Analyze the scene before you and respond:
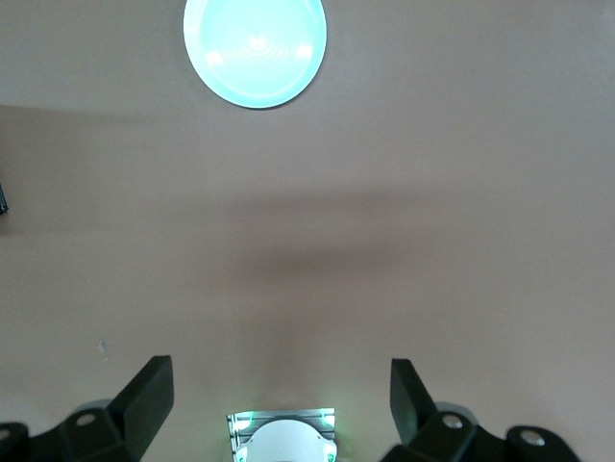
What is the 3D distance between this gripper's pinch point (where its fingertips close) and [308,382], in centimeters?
53.4

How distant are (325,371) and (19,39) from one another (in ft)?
2.19

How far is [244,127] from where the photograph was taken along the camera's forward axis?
53.0 cm

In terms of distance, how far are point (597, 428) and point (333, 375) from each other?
0.52 meters

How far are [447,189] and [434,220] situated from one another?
0.05 metres

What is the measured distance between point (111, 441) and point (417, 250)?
544mm

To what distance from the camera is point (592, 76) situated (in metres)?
0.52

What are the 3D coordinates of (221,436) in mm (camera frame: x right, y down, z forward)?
(-165, 380, 688)

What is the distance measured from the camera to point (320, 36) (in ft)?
1.61

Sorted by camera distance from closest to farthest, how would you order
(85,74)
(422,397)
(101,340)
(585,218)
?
(422,397), (85,74), (585,218), (101,340)

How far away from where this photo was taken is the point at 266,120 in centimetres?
52.8

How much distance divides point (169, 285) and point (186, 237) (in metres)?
0.09

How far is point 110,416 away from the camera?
0.357ft

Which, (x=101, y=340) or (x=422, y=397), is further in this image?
(x=101, y=340)

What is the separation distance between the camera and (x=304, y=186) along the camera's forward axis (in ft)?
1.82

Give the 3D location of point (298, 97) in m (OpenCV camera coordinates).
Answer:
(-0.016, -0.189, 0.520)

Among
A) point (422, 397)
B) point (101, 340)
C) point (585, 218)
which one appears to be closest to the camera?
point (422, 397)

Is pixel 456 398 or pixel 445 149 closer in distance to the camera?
pixel 445 149

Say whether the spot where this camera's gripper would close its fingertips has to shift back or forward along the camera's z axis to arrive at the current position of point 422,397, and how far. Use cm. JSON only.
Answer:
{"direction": "back", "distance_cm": 4.6}

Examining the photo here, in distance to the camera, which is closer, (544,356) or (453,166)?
(453,166)

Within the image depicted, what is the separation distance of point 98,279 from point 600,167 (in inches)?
31.39

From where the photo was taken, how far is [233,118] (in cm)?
52.7

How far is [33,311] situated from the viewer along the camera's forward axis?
0.61m

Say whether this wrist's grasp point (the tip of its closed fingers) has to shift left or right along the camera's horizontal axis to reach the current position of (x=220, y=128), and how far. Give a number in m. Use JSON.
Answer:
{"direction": "left", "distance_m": 0.117}

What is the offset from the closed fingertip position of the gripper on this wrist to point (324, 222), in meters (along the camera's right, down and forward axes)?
(0.033, -0.075, 0.409)

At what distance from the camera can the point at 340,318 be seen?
2.037 feet

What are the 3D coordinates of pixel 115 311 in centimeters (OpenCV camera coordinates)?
(-32.0, 13.0, 60.9)
